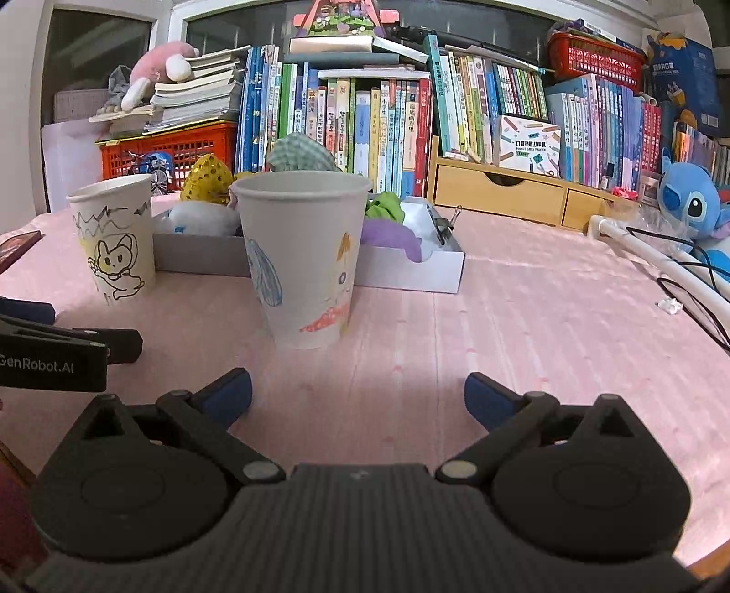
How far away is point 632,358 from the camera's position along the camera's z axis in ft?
0.611

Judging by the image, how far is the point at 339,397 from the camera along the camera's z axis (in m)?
0.157

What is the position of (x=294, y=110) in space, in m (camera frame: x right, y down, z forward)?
(-0.122, -0.333, 0.561)

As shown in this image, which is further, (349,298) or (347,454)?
(349,298)

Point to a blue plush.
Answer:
(694,201)

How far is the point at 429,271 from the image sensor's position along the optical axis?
25.3 centimetres

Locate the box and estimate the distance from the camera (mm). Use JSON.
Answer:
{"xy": [411, 269], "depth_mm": 253}

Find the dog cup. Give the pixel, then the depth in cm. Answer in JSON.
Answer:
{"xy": [301, 260], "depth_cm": 16.1}

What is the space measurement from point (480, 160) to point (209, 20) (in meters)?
0.852

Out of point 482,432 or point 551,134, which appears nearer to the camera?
point 482,432

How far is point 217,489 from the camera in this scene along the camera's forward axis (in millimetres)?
49

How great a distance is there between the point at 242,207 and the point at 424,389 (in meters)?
0.128

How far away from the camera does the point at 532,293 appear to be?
0.898ft

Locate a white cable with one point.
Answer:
(657, 260)

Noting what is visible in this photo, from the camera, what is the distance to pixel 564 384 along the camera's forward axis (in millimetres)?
166

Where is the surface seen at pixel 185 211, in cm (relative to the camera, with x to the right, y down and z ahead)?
(-18.1, -8.1, 31.1)

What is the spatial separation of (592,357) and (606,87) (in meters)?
0.594

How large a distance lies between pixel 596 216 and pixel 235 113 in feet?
2.234

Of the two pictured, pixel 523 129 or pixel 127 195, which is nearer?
pixel 127 195

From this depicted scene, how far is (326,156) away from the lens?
0.281 meters

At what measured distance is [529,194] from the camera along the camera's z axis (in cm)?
52.3
